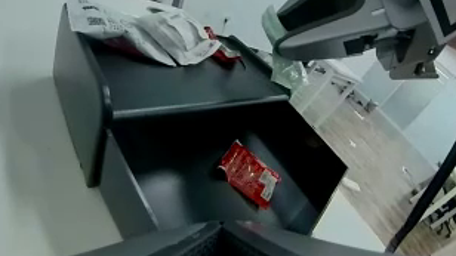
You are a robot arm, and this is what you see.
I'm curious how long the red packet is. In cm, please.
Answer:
6.6 centimeters
